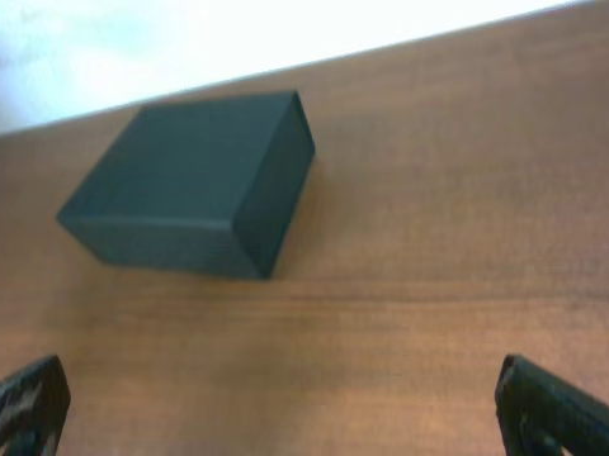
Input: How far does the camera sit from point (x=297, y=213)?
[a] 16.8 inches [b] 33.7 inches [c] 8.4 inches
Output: [a] 16.8 inches
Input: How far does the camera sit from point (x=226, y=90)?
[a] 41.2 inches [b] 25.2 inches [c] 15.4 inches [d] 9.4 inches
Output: [b] 25.2 inches
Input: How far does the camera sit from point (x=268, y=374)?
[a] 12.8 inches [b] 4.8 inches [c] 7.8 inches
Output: [a] 12.8 inches
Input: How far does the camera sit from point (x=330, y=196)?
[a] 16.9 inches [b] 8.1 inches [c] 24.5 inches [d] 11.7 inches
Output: [a] 16.9 inches
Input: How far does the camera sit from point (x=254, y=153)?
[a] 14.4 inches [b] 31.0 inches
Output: [a] 14.4 inches
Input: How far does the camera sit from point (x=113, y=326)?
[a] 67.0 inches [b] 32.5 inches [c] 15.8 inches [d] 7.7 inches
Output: [c] 15.8 inches
